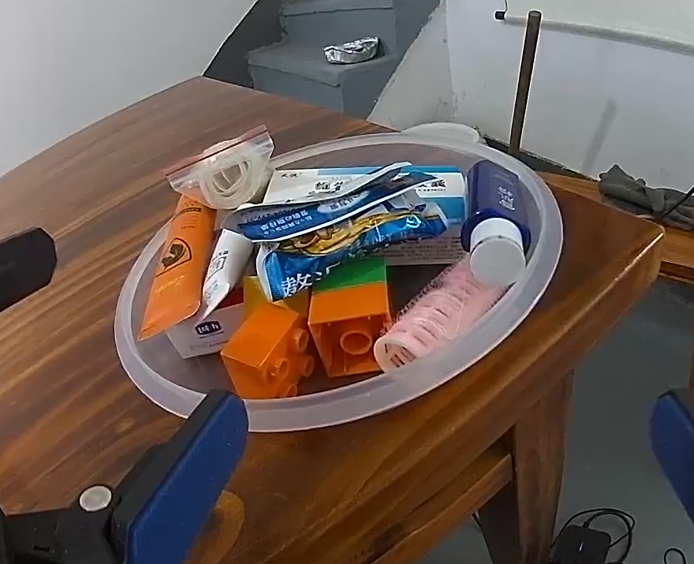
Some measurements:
Q1. The table at (64,181) vs the orange tube at (178,268), which is nearer the lens?
A1. the orange tube

Q2. Depth of pixel (446,59) from the viewer? Roughly is fine.
A2. approx. 148 centimeters

Q3. please estimate depth for pixel (299,209)
Roughly is fine.
A3. approx. 20 centimeters

Q4. Which is nearer in depth, pixel (672,174) or pixel (202,492)?
A4. pixel (202,492)

Q5. Quick check: how far is pixel (202,492) from the table at (64,181)? Roughly is fine.
A5. approx. 63 centimeters

